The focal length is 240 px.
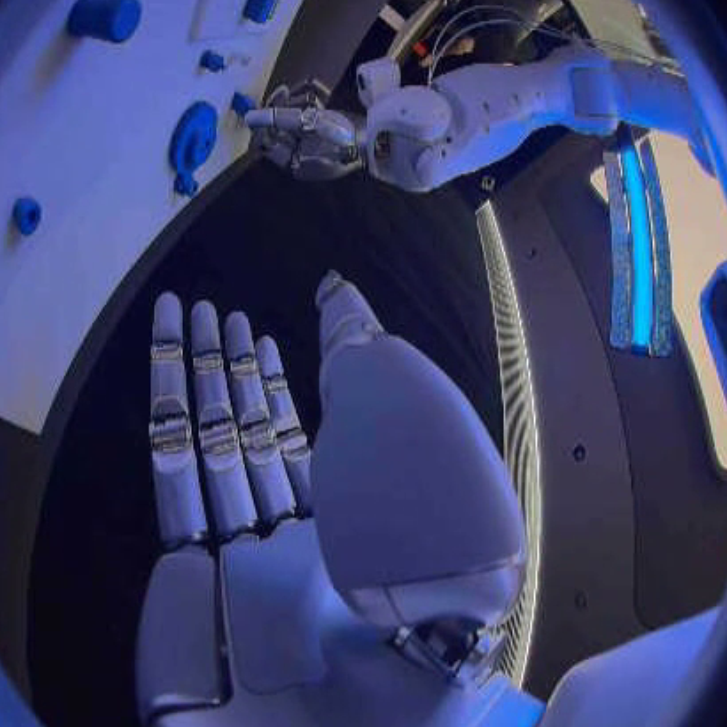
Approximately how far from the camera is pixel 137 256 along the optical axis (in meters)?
0.163

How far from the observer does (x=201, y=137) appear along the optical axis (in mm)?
150

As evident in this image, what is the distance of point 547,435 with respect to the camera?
1.080 m

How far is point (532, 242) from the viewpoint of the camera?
5.124 ft

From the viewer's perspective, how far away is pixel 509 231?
180.0cm

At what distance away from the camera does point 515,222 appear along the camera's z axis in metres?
1.778

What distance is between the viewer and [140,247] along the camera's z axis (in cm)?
16.3

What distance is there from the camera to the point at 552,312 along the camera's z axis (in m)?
1.274

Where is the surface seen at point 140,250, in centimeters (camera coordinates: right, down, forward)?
(-22.3, -9.6, 16.6)

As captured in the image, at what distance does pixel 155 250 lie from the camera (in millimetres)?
196
